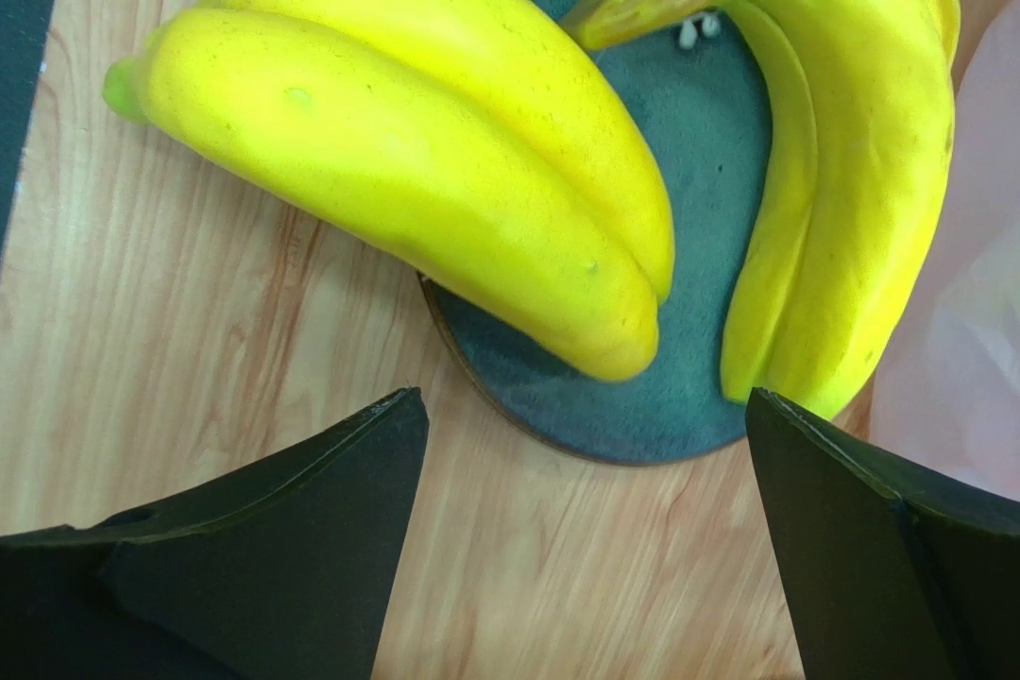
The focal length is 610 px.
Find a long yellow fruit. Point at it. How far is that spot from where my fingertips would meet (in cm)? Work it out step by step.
Where the fingertips would meet: at (586, 408), depth ≈ 14.9 cm
Long yellow fruit: at (321, 119), depth ≈ 10.6 cm
Forward = object depth − fingertip depth = 10.6 − 14.9 = -4.3 cm
Right of the fingertips ≈ -4.6 cm
Down from the fingertips ≈ -5.5 cm
Straight-line distance = √(forward² + right² + down²) = √((-4.3)² + (-4.6)² + (-5.5)²) = 8.4 cm
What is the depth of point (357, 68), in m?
0.109
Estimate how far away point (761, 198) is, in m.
0.248
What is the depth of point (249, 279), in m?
0.177
